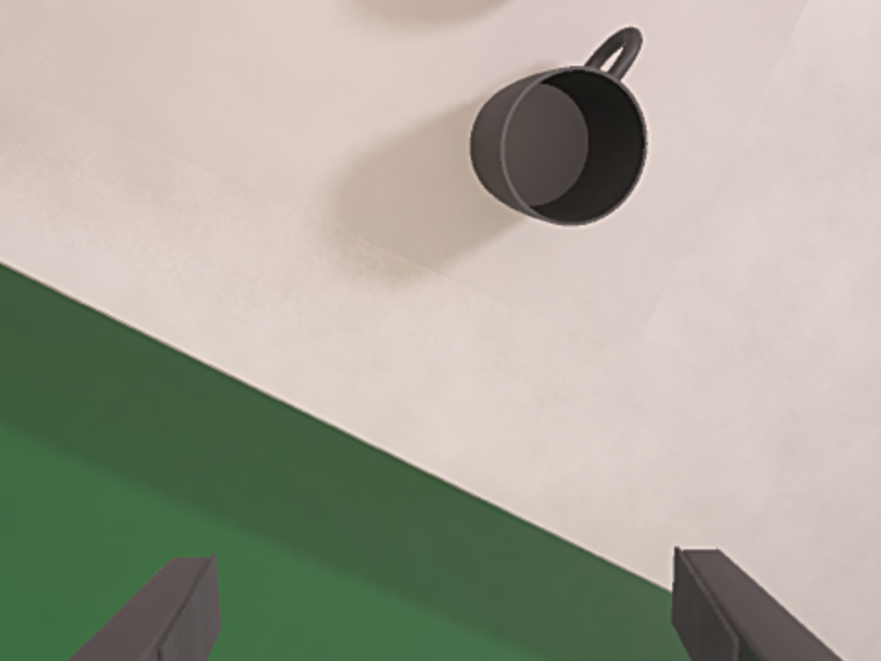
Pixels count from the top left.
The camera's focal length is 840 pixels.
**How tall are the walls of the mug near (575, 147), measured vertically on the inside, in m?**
0.073m

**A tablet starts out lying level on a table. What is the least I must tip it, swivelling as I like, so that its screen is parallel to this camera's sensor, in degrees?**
19 deg

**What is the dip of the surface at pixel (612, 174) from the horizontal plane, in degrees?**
88 deg

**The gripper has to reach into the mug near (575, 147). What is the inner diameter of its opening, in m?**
0.086m

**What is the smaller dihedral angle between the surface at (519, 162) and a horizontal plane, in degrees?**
0 deg

